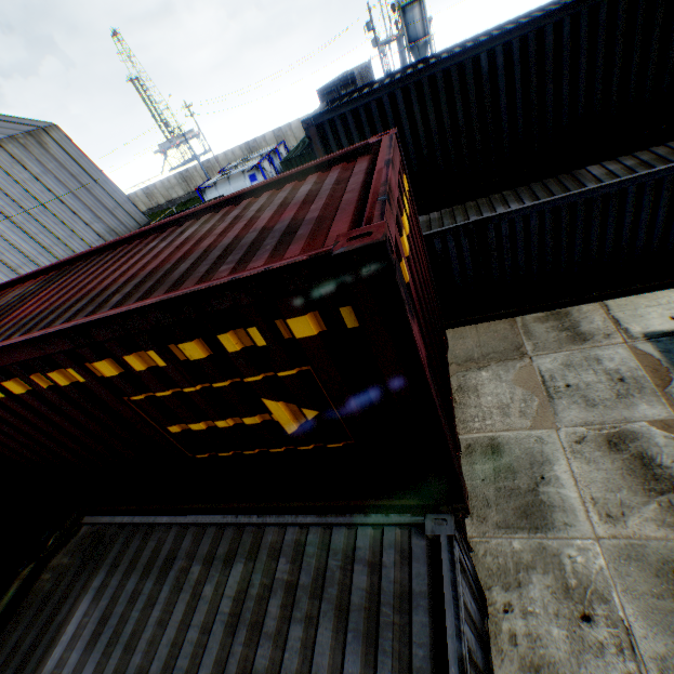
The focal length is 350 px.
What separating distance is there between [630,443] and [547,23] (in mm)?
7993

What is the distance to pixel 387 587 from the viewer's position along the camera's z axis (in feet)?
10.8

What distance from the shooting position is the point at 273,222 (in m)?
3.10

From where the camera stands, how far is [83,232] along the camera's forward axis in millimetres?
28160

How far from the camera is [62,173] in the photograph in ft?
93.0

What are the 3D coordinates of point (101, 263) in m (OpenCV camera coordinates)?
(-3.08, -0.96, 4.56)

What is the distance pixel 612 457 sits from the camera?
19.6 ft

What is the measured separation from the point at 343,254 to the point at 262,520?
3696mm

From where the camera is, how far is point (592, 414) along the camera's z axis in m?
6.64

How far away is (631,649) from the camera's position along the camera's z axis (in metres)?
4.33

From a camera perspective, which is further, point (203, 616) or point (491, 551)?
point (491, 551)

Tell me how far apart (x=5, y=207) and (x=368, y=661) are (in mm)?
33599

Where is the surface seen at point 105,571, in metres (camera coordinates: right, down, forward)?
(-3.05, 3.09, 4.60)

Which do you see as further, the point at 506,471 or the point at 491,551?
the point at 506,471

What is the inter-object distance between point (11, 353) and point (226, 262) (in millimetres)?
1938

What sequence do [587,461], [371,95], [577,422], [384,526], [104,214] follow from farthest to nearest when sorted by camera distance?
[104,214] > [371,95] > [577,422] > [587,461] > [384,526]

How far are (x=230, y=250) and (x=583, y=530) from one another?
6539 millimetres

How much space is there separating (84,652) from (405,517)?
3.93 m

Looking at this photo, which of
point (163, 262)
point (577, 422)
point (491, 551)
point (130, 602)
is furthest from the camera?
point (577, 422)

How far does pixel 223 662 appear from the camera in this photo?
336cm

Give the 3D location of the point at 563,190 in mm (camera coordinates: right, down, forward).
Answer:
(5019, -3248, 7621)

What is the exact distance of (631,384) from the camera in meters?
6.80

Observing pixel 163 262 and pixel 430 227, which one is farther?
pixel 430 227
